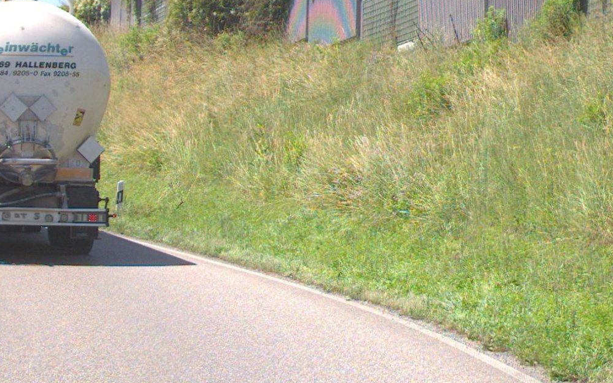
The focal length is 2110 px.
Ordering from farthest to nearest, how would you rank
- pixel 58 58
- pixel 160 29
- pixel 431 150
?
pixel 160 29
pixel 431 150
pixel 58 58

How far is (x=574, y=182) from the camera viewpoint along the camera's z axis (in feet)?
84.5

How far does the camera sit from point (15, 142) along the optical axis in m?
29.8

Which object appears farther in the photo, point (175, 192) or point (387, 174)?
point (175, 192)

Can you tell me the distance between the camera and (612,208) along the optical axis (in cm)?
2334

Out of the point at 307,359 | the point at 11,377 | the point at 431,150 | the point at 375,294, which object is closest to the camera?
the point at 11,377

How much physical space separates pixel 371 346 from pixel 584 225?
8.15 m

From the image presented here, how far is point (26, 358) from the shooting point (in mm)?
15787

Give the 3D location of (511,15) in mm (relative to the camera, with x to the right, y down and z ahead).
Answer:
(4380, -3743, 44912)

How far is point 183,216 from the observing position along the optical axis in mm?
41649

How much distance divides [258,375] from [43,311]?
20.1ft

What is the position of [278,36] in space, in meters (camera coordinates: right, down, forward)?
(-0.83, -4.67, 63.97)

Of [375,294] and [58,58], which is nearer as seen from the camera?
[375,294]

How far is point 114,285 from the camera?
79.8 feet

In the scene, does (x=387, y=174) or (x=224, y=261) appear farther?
(x=387, y=174)

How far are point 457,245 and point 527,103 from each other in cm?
491

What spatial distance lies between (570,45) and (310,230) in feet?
18.4

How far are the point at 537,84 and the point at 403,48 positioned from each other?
57.3ft

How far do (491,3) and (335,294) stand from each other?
24547 mm

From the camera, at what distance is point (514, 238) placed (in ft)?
85.8

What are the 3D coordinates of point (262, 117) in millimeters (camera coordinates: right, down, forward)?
(-1031, -1712, 49295)

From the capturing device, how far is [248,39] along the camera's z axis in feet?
207

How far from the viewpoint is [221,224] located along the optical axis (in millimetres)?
37071
